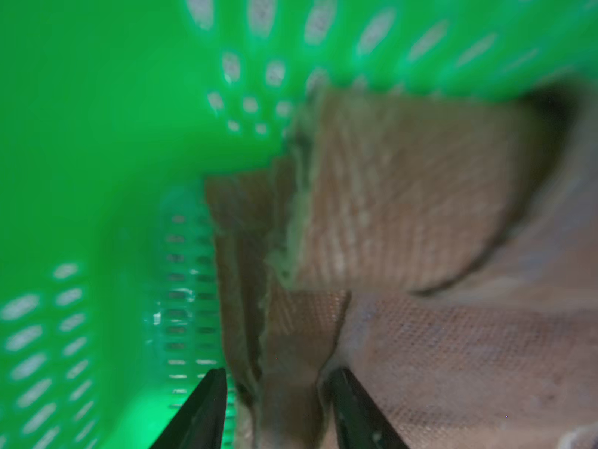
1. Tell which is farther away: the spot at pixel (250, 372) or the spot at pixel (341, 381).
spot at pixel (250, 372)
2. Estimate depth: the spot at pixel (318, 382). (Unit: centimeters) Just the number.
9.9
3. The spot at pixel (326, 365) and the spot at pixel (229, 352): distance, in centimeters? Just the number.
4.1
